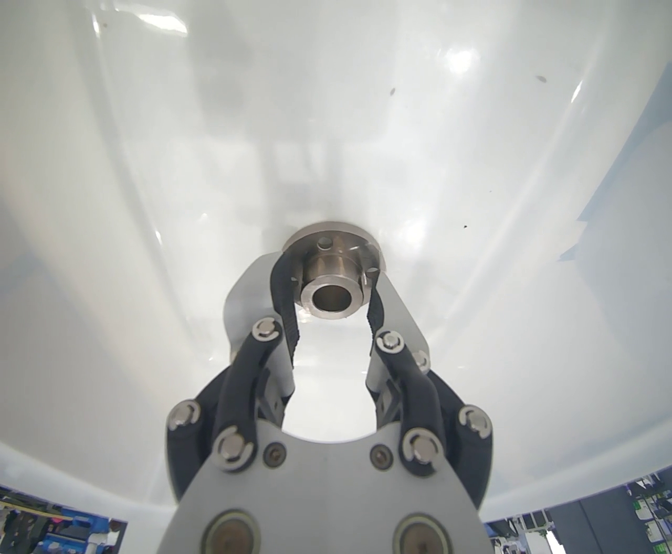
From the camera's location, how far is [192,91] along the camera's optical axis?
8.5 cm

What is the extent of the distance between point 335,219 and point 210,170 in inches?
2.26

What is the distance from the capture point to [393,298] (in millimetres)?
112

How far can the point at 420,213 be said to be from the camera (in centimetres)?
11.5

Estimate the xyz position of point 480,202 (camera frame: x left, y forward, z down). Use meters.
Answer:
(-0.070, 0.112, -0.035)

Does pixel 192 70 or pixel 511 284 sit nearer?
pixel 192 70

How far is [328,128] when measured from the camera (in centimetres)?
9.3

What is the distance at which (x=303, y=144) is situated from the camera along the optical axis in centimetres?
9.7

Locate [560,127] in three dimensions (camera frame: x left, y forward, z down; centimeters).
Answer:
(-9.2, 9.1, -6.0)

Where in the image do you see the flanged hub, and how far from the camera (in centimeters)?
(332, 278), 12.1 centimeters

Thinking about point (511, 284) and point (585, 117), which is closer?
point (585, 117)

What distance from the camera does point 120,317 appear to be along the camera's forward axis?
163 millimetres

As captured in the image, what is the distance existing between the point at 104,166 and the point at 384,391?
144 millimetres

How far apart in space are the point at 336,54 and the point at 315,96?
14mm

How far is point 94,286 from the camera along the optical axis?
0.145 metres

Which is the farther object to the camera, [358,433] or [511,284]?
[358,433]

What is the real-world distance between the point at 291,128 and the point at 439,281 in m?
0.109

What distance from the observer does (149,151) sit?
0.321ft
